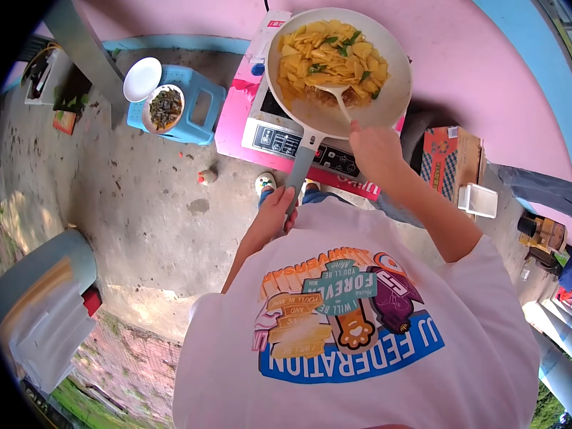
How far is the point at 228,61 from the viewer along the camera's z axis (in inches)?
43.18

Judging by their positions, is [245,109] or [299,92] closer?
[299,92]

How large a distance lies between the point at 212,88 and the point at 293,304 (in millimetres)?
1073

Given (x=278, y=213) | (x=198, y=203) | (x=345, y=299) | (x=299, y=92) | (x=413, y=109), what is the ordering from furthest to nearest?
(x=198, y=203), (x=413, y=109), (x=299, y=92), (x=278, y=213), (x=345, y=299)

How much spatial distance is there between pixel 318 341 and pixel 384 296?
8.2 centimetres

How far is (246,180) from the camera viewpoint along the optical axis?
4.390ft

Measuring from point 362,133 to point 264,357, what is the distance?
0.313 meters

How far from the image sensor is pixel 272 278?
275 millimetres

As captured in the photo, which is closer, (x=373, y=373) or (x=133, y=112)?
(x=373, y=373)

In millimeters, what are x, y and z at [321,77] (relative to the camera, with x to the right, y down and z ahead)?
(70, -303, 412)

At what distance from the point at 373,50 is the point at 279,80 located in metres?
0.256

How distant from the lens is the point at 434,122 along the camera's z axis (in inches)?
34.38

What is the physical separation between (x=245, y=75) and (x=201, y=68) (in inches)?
35.64

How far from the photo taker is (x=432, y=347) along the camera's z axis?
13.2cm

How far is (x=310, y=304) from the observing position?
0.231m

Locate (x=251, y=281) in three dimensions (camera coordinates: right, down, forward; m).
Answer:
(-0.051, 0.095, 0.302)

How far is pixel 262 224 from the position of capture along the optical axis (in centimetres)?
39.0

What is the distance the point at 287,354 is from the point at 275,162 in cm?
51.5

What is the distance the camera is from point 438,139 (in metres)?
0.772

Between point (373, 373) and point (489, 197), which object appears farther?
point (489, 197)

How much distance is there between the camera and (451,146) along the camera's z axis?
70.6 cm

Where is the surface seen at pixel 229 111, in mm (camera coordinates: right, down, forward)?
(-168, -291, 566)

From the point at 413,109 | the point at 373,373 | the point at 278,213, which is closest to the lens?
the point at 373,373
